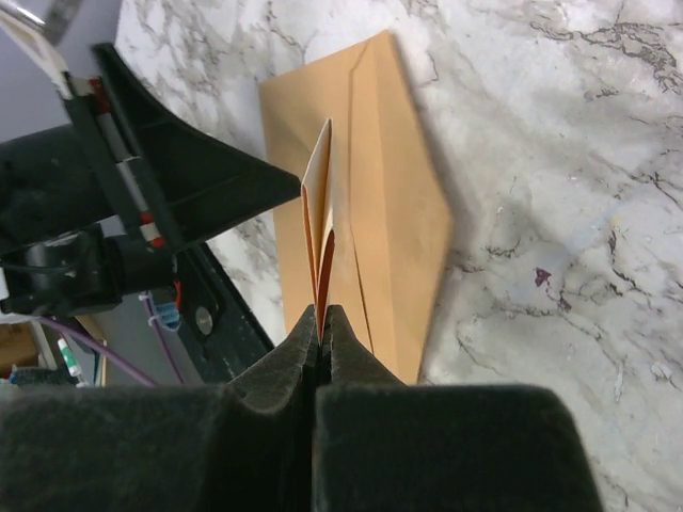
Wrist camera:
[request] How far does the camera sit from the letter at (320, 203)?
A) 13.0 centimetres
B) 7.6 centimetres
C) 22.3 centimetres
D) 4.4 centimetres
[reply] A) 13.0 centimetres
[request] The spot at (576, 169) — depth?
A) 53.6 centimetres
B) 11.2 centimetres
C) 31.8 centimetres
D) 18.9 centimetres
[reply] D) 18.9 centimetres
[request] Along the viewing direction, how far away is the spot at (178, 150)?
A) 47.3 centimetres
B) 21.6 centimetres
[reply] B) 21.6 centimetres
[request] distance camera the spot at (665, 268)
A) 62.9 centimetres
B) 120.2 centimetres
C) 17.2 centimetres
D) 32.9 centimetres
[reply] C) 17.2 centimetres
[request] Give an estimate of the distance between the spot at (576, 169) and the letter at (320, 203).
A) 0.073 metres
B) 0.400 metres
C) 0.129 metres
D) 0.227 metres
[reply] C) 0.129 metres
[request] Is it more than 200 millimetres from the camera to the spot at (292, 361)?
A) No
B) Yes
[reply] A) No
